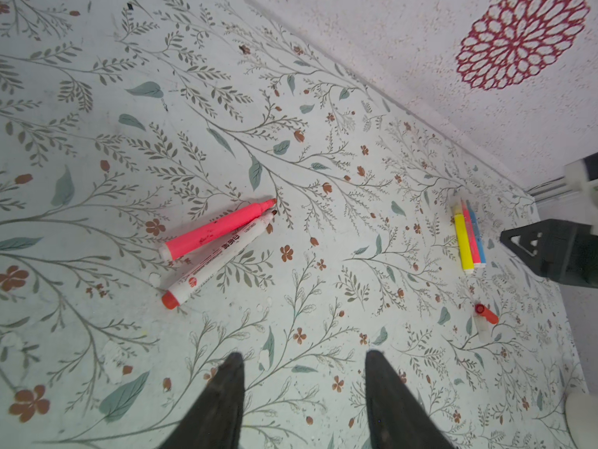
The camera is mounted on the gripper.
### If a function returns true when its first argument is nearer the camera, does `check(the small red tubular cap located at (x=485, y=313), the uncapped coral-pink highlighter located at (x=215, y=229))` return true?
no

### Which of the two gets the smaller horizontal pixel coordinate, the small red tubular cap located at (x=485, y=313) or the uncapped coral-pink highlighter located at (x=215, y=229)?
the uncapped coral-pink highlighter

### To put the small red tubular cap located at (x=485, y=313) on the opposite side of the uncapped coral-pink highlighter located at (x=215, y=229) in the camera's view, should it be moved left or right?
left

### Would the uncapped coral-pink highlighter located at (x=215, y=229) need a longer hook than the small red tubular cap located at (x=485, y=313) to pull it in to the camera?
no

